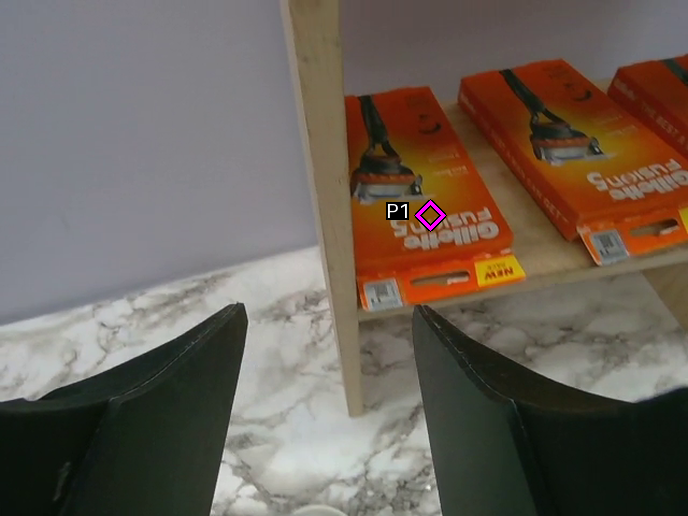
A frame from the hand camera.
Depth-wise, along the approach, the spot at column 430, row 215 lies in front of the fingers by 114 mm.
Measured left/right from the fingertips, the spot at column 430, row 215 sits 60 mm right.
